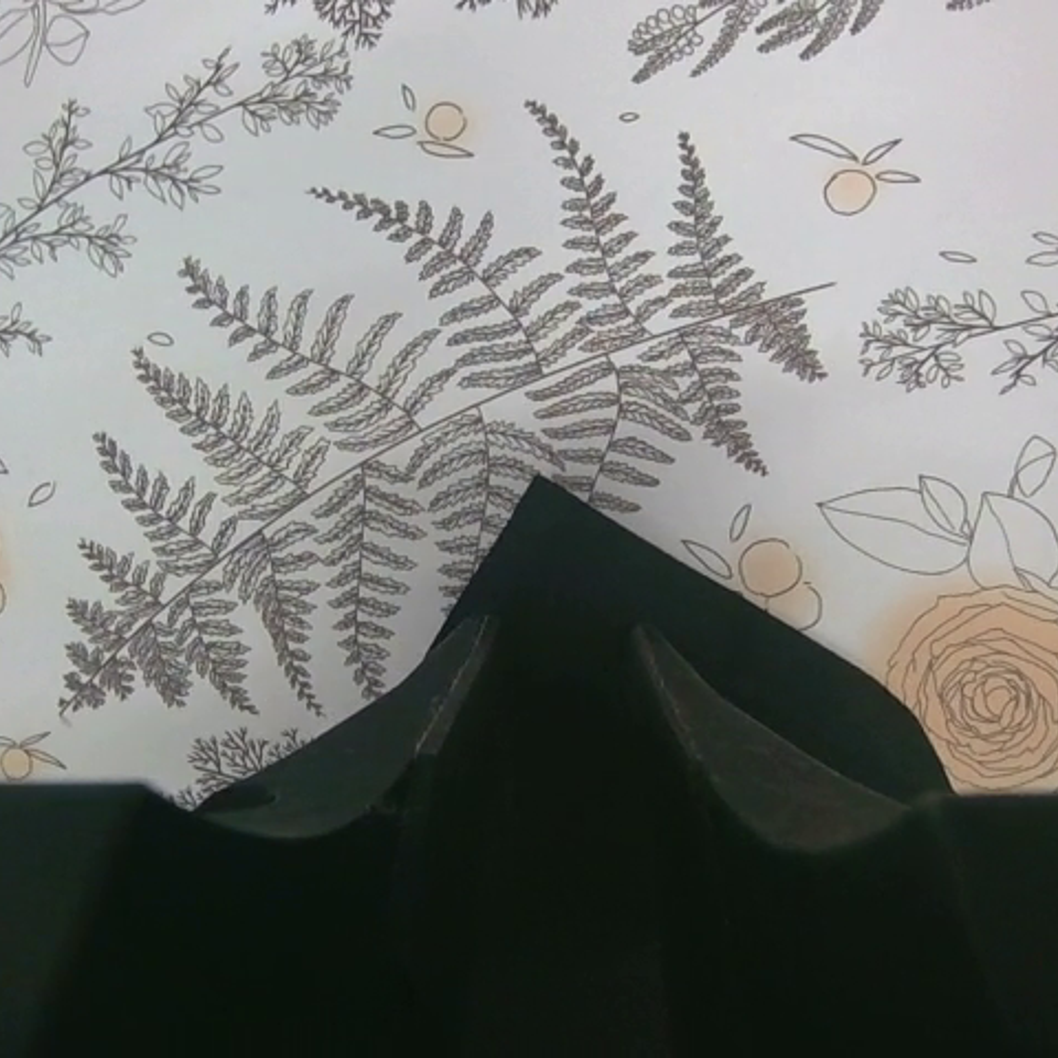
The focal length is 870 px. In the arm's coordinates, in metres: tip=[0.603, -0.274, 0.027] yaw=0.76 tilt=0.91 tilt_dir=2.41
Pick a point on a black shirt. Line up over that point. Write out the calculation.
Black shirt: at (554, 552)
Going straight down, the gripper lands at: (560, 640)
Gap right in the picture ~ -0.001 m
Gap up in the picture ~ 0.016 m
Picture right, in the arm's axes = (cos(yaw), sin(yaw)) = (cos(0.76), sin(0.76)) = (0.725, 0.689)
Picture up, in the arm's axes = (-sin(yaw), cos(yaw)) = (-0.689, 0.725)
Move = gap right * picture right + gap up * picture up = -0.001 * (0.725, 0.689) + 0.016 * (-0.689, 0.725) = (-0.012, 0.011) m
Target = tip + move = (0.603, -0.274) + (-0.012, 0.011) = (0.591, -0.263) m
Length of the move = sqrt((-0.012)**2 + 0.011**2) = 0.016 m
Lined up before the move (within 0.02 m)? 0.016 < 0.02, so yes
